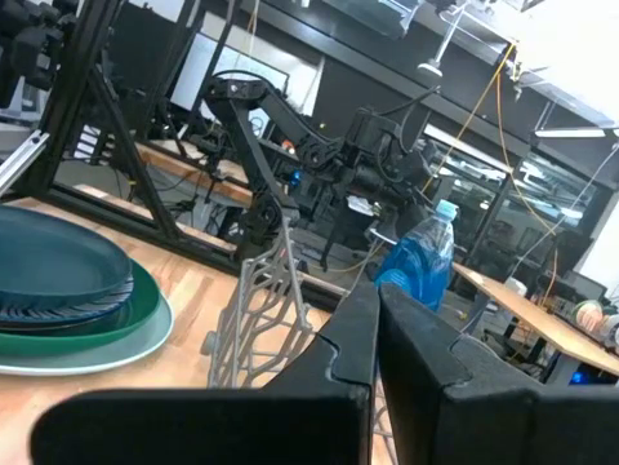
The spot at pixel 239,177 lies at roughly 2.2m from the camera.
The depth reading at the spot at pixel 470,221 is 4.5m.
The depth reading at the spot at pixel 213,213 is 2.1m.
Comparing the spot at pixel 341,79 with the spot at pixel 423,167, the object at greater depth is the spot at pixel 341,79.
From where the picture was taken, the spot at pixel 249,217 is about 0.8m away.
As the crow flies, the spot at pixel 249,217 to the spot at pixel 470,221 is 4.2m.
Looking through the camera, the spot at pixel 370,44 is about 4.4m away.
